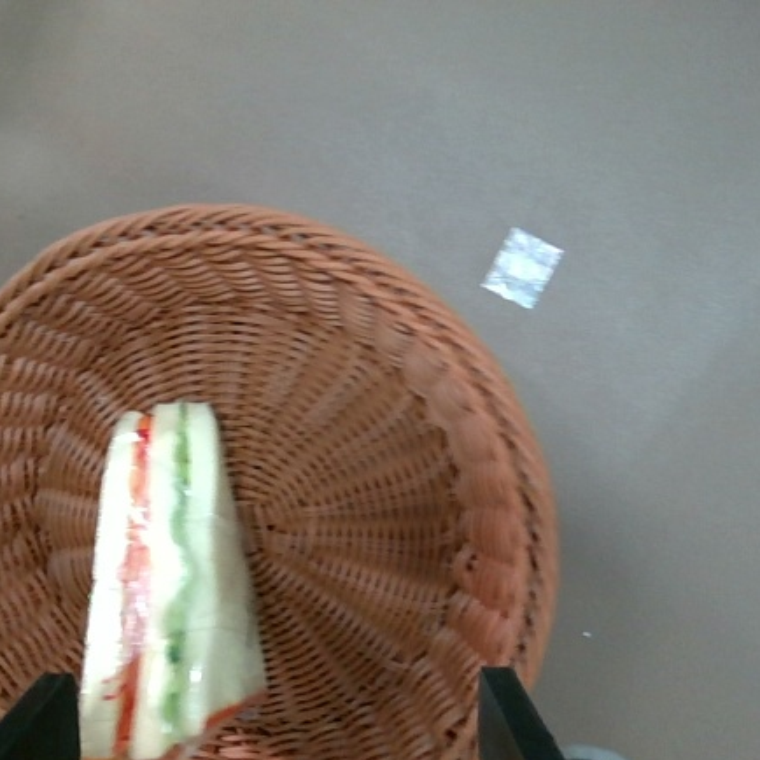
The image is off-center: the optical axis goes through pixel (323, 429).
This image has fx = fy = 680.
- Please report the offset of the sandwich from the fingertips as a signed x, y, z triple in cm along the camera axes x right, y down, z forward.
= [-4.3, 3.4, 8.1]
